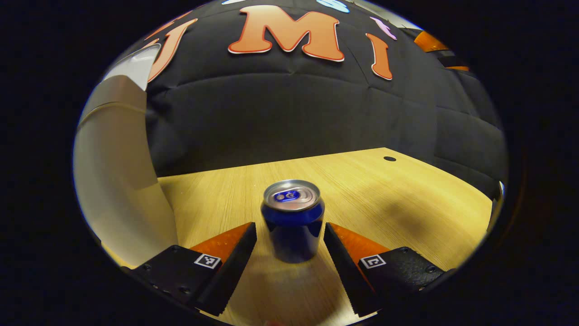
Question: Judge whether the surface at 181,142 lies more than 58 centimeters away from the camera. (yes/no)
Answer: no

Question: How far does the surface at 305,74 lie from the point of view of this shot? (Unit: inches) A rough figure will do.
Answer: 14 inches or so.

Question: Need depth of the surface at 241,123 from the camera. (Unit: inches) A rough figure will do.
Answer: The depth is 16 inches.

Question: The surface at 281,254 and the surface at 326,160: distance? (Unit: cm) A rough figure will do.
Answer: 43 centimeters or so.

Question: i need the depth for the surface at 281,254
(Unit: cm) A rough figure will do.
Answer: Around 16 centimeters.

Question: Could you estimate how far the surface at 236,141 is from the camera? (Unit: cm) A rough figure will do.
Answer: Roughly 44 centimeters.

